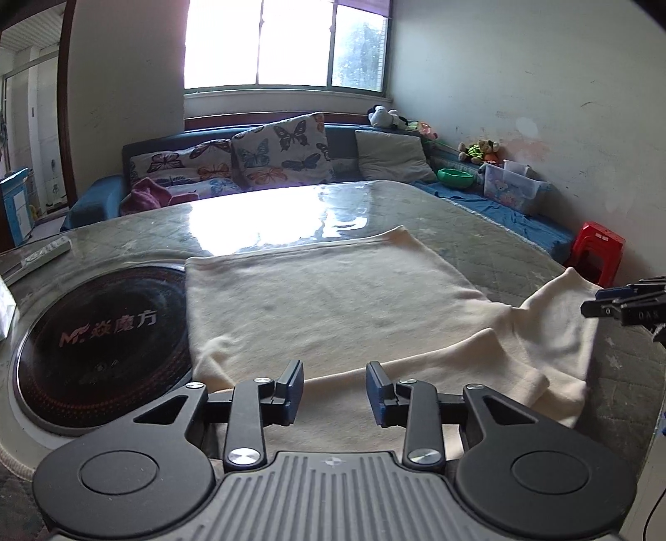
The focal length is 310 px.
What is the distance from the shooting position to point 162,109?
1.388m

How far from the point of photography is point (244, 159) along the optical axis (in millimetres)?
1623

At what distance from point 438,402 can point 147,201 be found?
56.72 inches

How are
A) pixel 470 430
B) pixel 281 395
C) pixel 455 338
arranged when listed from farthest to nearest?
pixel 455 338 > pixel 281 395 > pixel 470 430

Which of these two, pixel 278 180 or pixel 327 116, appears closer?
pixel 278 180

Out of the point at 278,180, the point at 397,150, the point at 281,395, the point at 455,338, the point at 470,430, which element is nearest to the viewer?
the point at 470,430

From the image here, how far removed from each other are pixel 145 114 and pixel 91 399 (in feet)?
6.116

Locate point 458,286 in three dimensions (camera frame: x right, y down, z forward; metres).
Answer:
(0.138, -0.006, 0.322)

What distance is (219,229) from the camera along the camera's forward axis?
0.420 m

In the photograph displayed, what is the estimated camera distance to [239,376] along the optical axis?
20.2cm

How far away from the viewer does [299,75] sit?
2.254 metres

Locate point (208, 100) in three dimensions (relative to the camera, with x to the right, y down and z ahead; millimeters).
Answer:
(-979, -1503, 1941)

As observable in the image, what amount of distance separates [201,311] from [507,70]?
2.487m

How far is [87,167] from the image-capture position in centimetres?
127.0

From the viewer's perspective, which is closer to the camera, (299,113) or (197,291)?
(197,291)

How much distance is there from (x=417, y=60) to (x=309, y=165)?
1.674 meters

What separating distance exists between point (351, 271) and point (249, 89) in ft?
8.103

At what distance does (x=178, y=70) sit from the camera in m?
1.308

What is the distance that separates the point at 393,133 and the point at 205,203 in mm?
1979

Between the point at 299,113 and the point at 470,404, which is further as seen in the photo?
the point at 299,113

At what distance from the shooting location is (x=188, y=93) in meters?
1.871

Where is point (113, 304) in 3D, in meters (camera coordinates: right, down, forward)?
(-0.230, 0.013, 0.263)

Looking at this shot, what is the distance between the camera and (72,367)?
188 millimetres
